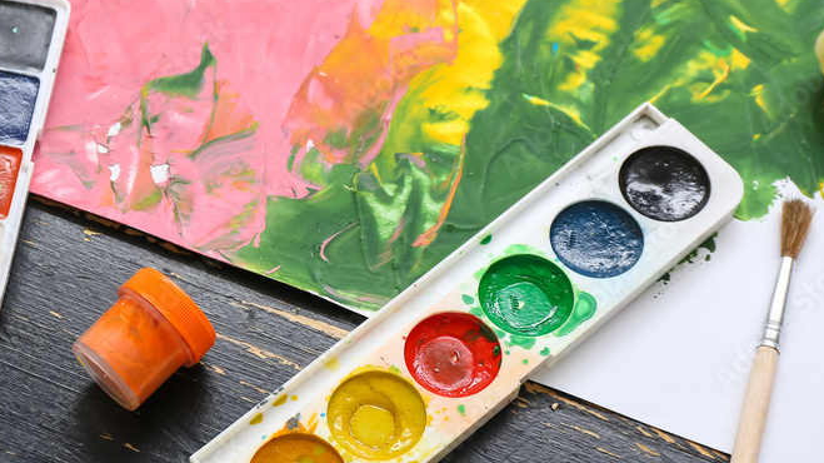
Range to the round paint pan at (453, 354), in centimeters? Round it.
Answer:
38 centimeters.
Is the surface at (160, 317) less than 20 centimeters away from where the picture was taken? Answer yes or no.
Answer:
No.
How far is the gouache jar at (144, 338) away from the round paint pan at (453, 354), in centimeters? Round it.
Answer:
9 centimeters.
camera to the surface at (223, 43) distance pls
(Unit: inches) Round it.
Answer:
17 inches.
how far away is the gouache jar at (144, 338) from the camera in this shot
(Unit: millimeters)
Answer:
375 millimeters.
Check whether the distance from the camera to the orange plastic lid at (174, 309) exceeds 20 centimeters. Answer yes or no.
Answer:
Yes.
